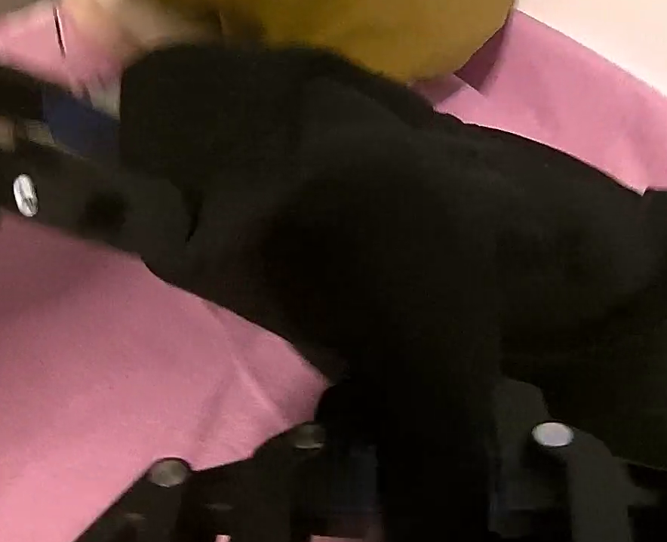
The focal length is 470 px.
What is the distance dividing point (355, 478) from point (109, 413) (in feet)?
0.38

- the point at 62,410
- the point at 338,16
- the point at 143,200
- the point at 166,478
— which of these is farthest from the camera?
the point at 338,16

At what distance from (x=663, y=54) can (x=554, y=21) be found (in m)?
0.09

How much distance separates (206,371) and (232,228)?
8.3 centimetres

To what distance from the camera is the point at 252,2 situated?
8.03 inches

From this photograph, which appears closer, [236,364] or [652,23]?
[236,364]

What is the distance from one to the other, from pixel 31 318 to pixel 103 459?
80 millimetres

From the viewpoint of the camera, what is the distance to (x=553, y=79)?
301 millimetres

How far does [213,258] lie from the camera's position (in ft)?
0.34

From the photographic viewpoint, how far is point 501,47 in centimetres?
32.5

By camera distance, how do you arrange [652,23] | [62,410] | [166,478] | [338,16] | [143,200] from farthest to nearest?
[652,23] > [338,16] > [62,410] > [143,200] > [166,478]

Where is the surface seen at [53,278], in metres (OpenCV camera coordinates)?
(-0.135, 0.007, 0.195)

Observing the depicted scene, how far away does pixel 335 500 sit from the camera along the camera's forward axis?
0.231 feet

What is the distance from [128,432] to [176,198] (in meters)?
0.10

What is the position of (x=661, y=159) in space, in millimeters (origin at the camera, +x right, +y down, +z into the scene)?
(223, -75, 256)

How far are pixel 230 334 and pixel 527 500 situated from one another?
131 mm

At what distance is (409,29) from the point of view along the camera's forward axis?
208 millimetres

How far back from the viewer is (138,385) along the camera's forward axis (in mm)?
161

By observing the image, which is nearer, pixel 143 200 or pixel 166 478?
pixel 166 478

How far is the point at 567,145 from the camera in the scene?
30.4cm

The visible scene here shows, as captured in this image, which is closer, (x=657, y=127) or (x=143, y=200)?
(x=143, y=200)

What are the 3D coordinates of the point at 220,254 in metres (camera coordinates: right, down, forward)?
(-0.025, -0.003, 0.102)

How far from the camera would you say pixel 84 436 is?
0.476 feet
